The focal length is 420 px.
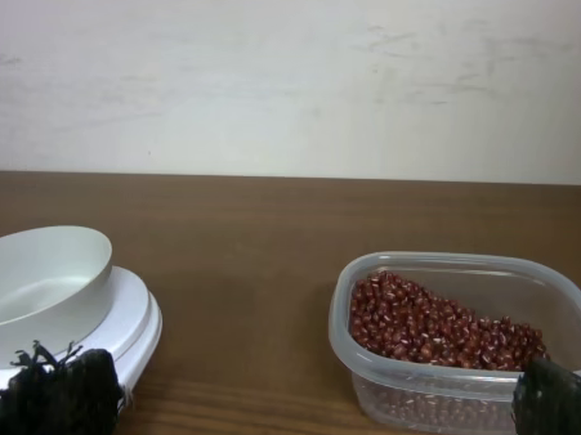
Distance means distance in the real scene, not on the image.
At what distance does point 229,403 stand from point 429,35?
47.8cm

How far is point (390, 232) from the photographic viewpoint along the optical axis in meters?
0.483

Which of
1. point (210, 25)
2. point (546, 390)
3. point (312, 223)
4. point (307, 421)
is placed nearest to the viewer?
point (546, 390)

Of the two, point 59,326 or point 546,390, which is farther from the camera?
point 59,326

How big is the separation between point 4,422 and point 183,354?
28.5 centimetres

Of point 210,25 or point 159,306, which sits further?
point 210,25

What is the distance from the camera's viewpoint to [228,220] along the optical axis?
531 mm

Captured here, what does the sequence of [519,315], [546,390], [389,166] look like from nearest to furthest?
[546,390]
[519,315]
[389,166]

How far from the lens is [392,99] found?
56.4 centimetres

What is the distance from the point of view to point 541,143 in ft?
1.804

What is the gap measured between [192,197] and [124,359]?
32.6cm

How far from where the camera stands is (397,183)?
1.983 ft

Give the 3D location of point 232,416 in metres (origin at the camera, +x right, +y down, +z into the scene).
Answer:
(-0.039, 0.135, 0.284)

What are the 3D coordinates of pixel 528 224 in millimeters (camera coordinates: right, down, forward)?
(286, 8, 479)

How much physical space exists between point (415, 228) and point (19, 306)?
15.48 inches

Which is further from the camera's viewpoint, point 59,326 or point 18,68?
point 18,68

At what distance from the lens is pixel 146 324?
32.8 cm

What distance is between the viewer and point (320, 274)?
1.376 feet

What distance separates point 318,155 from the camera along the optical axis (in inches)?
24.48

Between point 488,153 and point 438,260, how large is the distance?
1.120 ft

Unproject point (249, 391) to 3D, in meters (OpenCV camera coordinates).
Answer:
(-0.029, 0.125, 0.301)

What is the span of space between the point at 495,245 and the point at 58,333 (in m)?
0.415

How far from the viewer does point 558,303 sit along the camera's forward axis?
269mm
